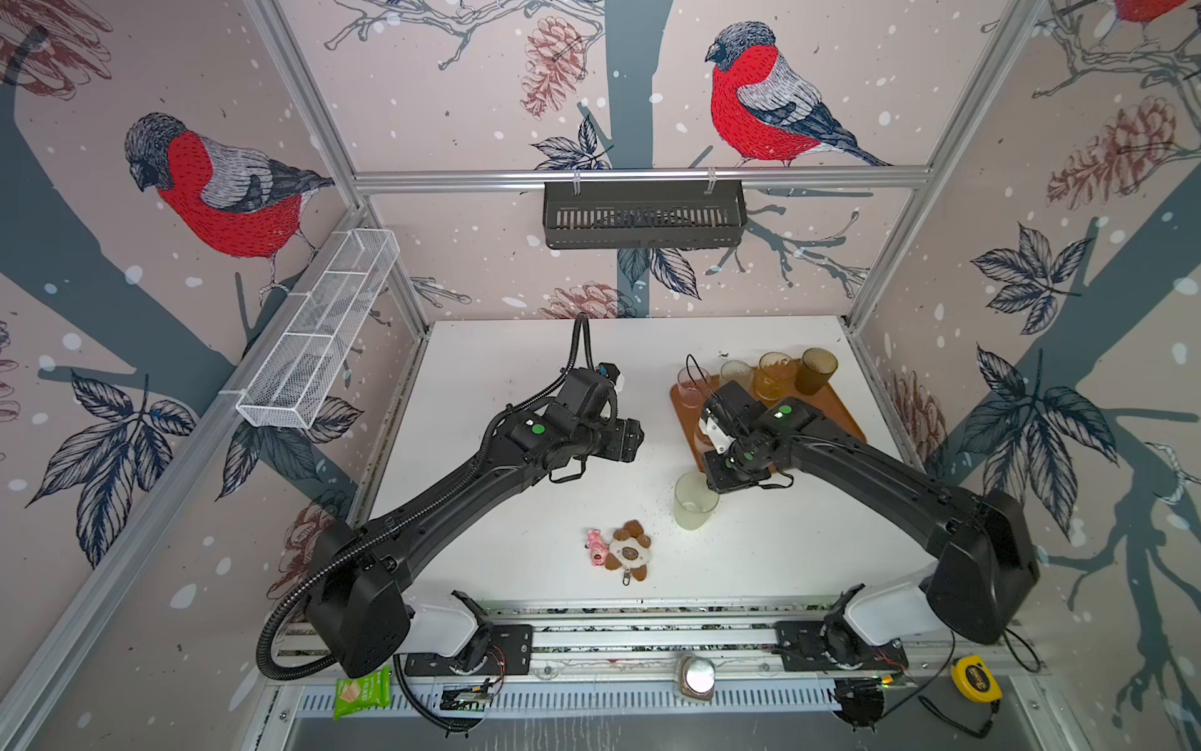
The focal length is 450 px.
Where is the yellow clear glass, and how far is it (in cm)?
(772, 366), 105.9 cm
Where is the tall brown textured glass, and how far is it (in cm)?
(818, 365), 106.0 cm
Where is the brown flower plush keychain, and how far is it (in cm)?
(629, 551), 81.7 cm
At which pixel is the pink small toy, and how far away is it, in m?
(598, 550), 0.813 m
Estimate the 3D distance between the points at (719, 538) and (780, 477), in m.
0.19
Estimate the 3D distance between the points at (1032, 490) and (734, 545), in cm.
48.2
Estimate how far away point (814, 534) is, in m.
0.87
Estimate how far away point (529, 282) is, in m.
1.18
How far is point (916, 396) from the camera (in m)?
1.02
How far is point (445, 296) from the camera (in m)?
1.20
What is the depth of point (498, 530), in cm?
87.0
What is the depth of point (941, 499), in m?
0.45
